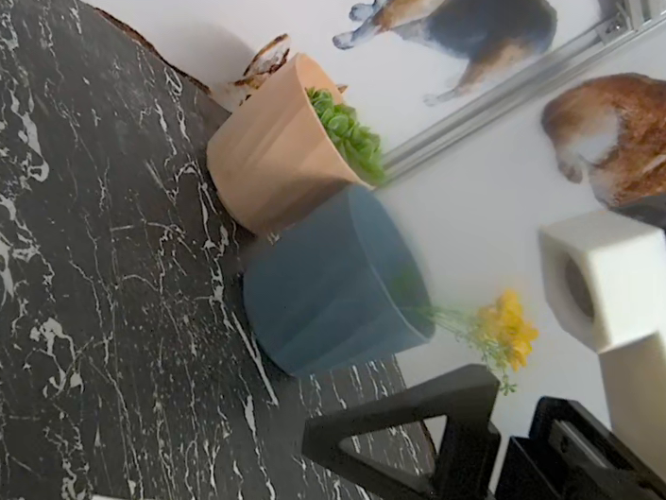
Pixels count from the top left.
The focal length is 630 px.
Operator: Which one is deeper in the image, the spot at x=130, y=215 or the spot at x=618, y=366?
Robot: The spot at x=130, y=215.
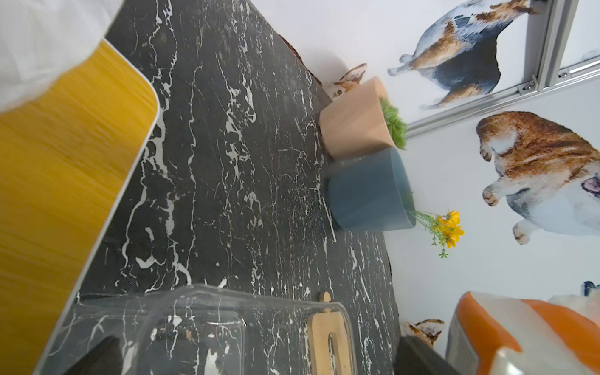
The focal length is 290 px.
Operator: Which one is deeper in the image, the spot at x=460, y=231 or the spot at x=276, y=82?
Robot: The spot at x=460, y=231.
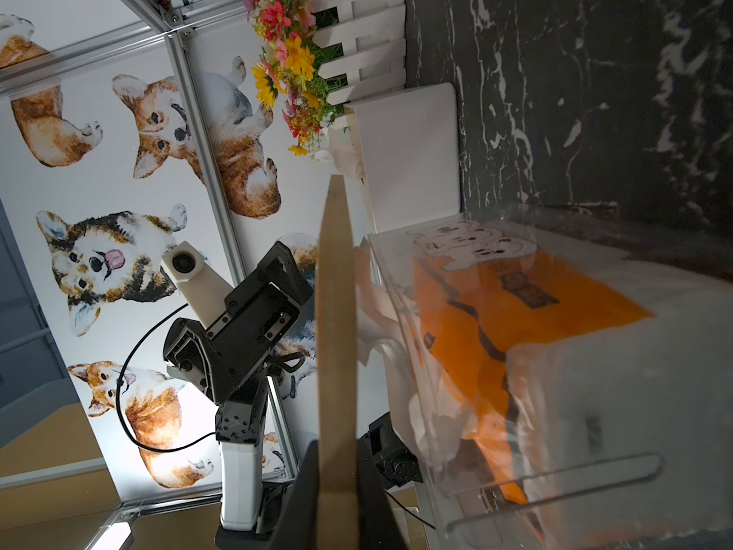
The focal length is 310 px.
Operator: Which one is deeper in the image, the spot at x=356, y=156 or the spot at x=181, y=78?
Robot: The spot at x=181, y=78.
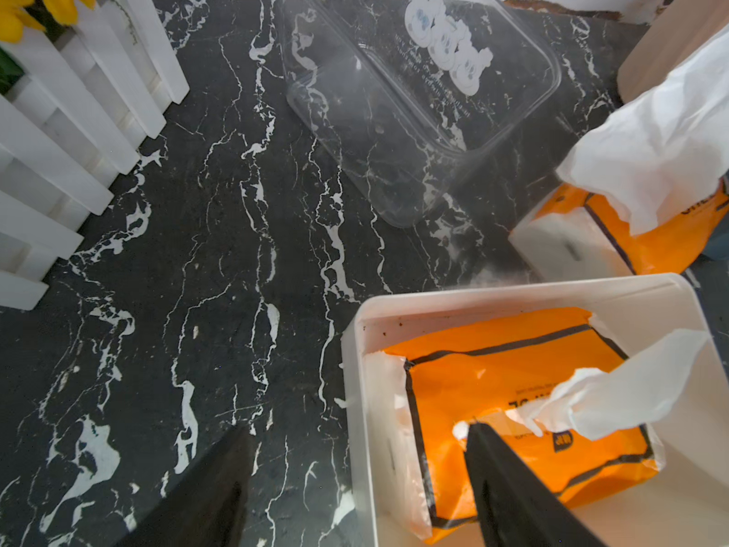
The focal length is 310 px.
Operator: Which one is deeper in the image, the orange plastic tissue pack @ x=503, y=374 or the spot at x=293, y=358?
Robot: The spot at x=293, y=358.
